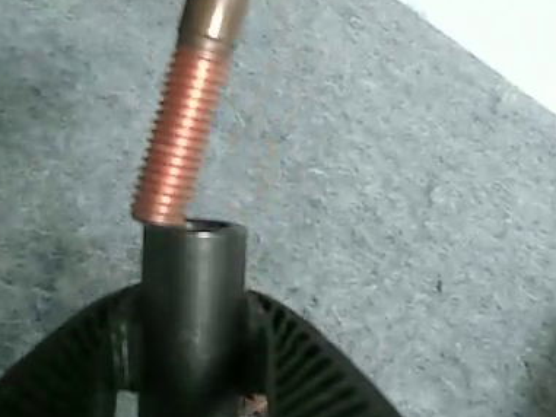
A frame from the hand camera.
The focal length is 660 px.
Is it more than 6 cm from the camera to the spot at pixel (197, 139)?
yes

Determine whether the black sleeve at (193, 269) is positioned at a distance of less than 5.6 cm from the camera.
no

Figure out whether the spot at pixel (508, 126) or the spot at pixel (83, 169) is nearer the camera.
spot at pixel (83, 169)

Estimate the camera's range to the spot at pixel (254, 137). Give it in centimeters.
30.3

